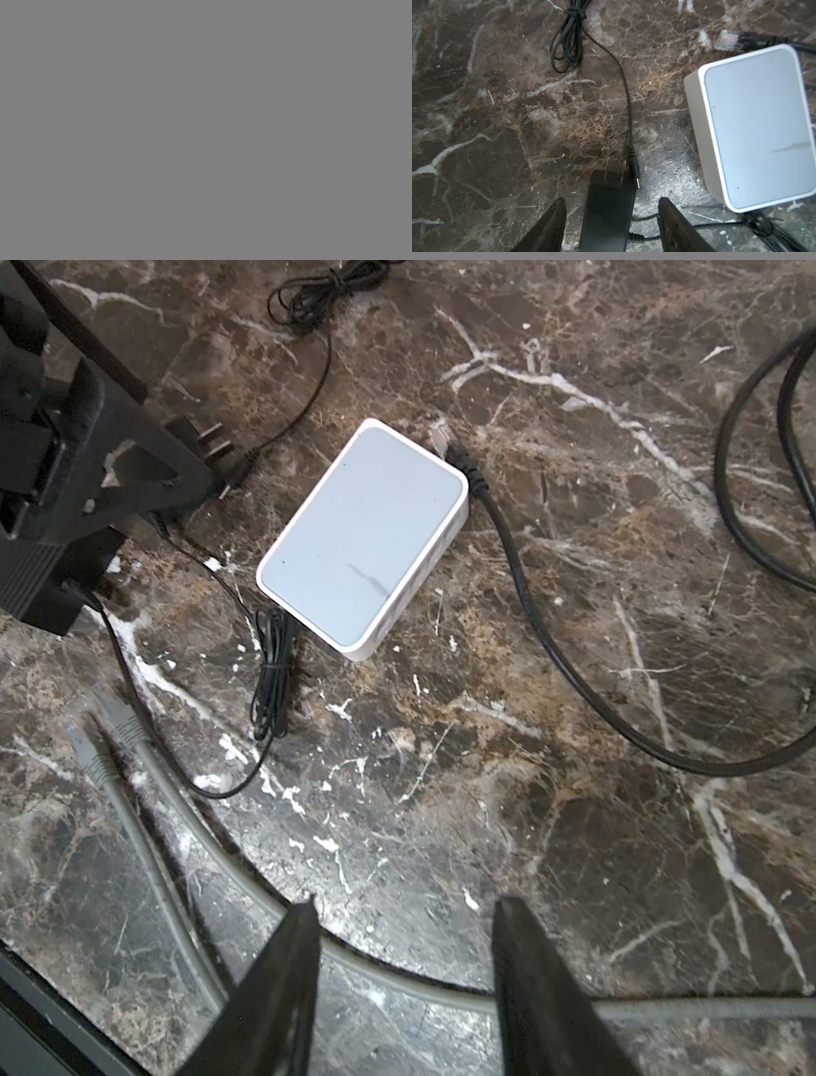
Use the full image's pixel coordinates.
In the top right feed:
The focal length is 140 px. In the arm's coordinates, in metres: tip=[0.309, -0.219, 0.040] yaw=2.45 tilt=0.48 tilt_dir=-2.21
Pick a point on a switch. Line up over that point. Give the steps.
Switch: at (757, 126)
Where the gripper would land: (610, 201)
Gap right in the image ≈ 0.104 m
Gap up in the image ≈ 0.050 m
Image right, in the arm's axes = (cos(yaw), sin(yaw)) = (cos(2.45), sin(2.45)) = (-0.770, 0.638)
Image up, in the arm's axes = (-sin(yaw), cos(yaw)) = (-0.638, -0.770)
Move = gap right × image right + gap up × image up = 0.104 × (-0.770, 0.638) + 0.050 × (-0.638, -0.770) = (-0.112, 0.028) m
New position = tip + move = (0.309, -0.219) + (-0.112, 0.028) = (0.197, -0.191) m
Distance to move = √((-0.112)² + 0.028²) = 0.115 m
Lined up already (within 0.02 m)? 0.115 ≥ 0.02, so no
